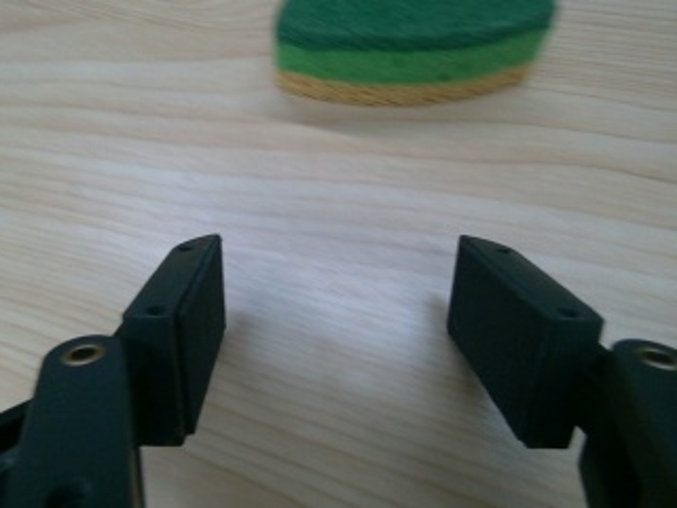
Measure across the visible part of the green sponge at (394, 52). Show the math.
Actual size ≈ 7.7 cm
Edge pixels: (276, 52), (538, 52)
Size in the image = 538 - 276 = 262 px
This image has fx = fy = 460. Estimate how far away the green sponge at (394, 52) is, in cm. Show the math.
Distance from the camera = focal length · actual size / size in the image = 460 · 7.7 / 262 = 13.5 cm
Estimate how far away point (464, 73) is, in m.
0.13
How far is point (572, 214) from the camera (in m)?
0.13
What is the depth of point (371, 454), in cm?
10.0
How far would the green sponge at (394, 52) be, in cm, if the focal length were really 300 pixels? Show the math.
Distance from the camera = focal length · actual size / size in the image = 300 · 7.7 / 262 = 8.8 cm
